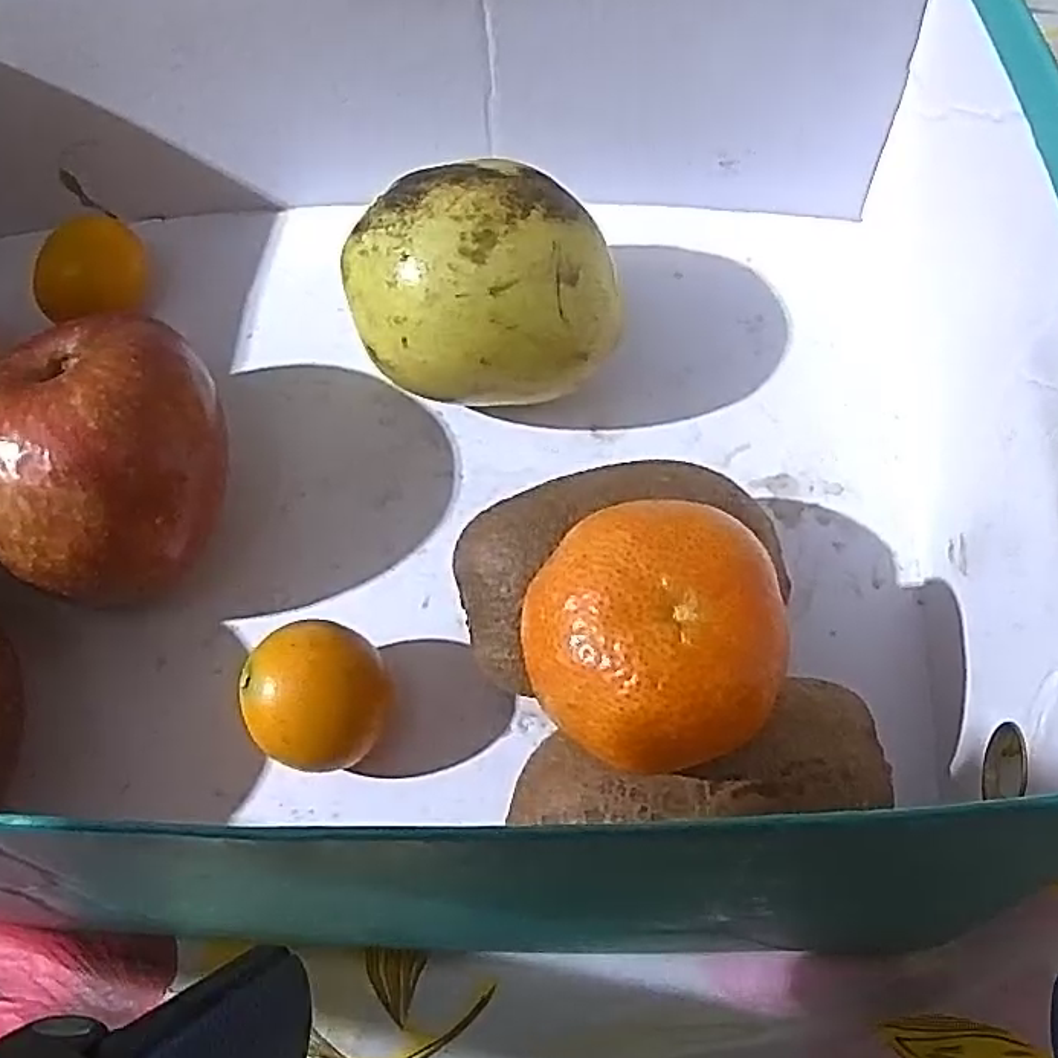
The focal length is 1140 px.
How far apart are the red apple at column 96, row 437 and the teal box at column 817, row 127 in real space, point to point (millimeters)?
189 millimeters
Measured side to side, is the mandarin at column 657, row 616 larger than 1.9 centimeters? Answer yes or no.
yes
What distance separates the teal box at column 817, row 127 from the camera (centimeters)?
26.7 centimeters
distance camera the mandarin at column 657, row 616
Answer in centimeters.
17.9 centimeters
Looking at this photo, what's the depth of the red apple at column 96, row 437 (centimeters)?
19.8 centimeters
